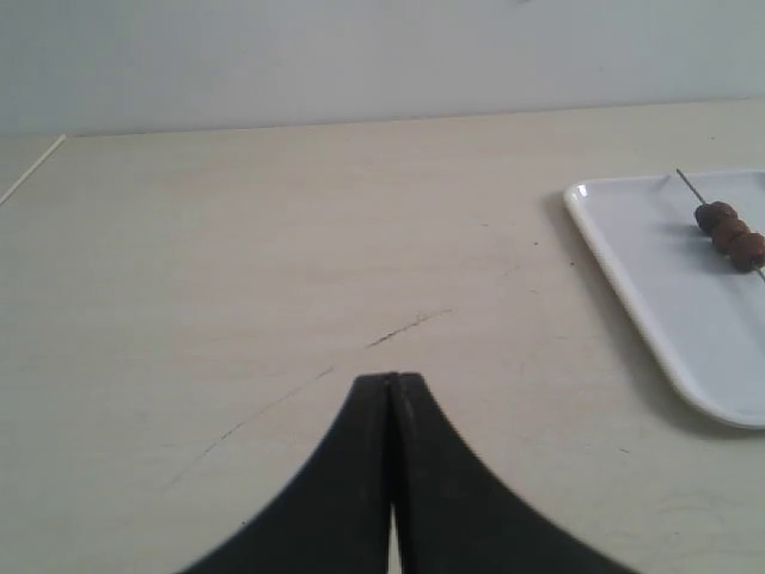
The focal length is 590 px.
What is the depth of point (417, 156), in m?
0.59
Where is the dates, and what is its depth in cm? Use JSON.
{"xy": [729, 234], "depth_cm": 42.3}
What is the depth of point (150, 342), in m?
0.39
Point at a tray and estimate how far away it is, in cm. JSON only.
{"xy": [634, 275], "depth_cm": 41.9}
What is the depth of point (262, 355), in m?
0.37
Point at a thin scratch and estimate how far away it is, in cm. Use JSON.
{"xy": [407, 327], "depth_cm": 38.9}
